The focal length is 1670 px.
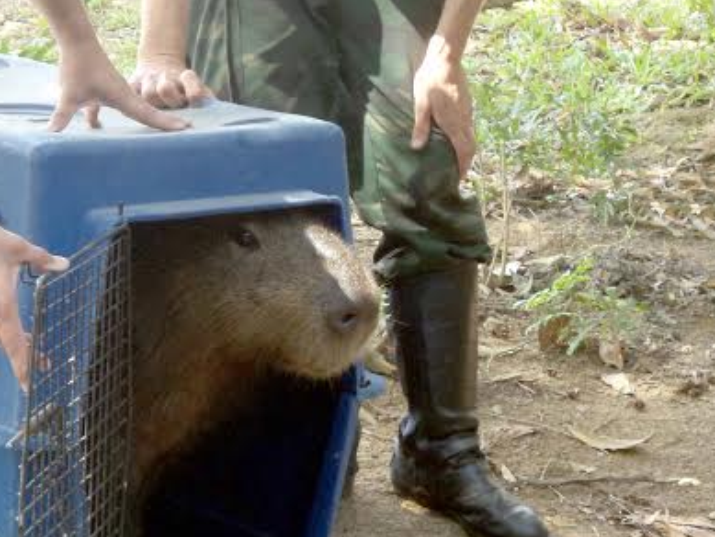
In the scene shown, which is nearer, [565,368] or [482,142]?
[565,368]

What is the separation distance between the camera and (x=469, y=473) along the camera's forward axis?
395 centimetres

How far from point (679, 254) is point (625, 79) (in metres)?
2.04

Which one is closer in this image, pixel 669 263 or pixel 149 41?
pixel 149 41

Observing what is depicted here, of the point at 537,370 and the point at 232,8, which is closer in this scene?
the point at 232,8

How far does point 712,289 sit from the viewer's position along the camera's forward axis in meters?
5.50

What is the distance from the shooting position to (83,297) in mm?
2908

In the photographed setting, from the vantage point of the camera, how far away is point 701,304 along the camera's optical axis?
5403 millimetres

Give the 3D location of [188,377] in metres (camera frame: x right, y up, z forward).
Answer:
(-0.36, -0.23, 3.50)

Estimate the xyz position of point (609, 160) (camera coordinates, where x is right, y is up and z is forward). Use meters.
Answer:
(0.91, 0.39, 6.05)

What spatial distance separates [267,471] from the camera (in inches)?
144

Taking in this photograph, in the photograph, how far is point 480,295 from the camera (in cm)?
545

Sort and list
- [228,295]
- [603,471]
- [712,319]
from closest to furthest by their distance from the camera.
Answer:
[228,295] → [603,471] → [712,319]

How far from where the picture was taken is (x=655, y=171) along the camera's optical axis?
267 inches

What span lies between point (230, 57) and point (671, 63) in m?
4.33

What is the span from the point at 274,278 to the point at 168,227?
259mm

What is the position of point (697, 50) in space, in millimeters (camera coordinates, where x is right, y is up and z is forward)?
(1612, 1032, 8002)

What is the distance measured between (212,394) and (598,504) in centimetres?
114

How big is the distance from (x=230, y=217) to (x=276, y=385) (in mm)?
427

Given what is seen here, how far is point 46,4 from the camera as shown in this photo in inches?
122

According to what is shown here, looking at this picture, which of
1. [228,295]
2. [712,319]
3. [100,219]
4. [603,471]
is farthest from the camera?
[712,319]

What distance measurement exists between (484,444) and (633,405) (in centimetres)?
51

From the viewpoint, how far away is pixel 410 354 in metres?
3.97
